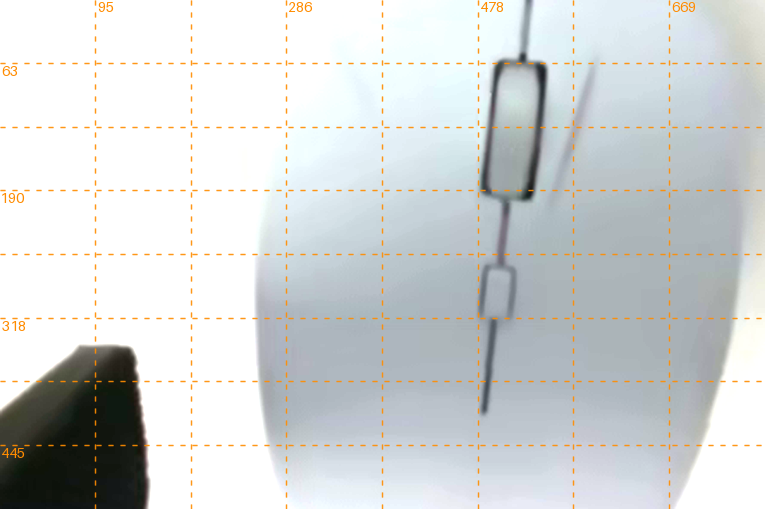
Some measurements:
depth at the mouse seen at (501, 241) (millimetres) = 125
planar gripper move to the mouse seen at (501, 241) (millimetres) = 5 to the right, 12 up
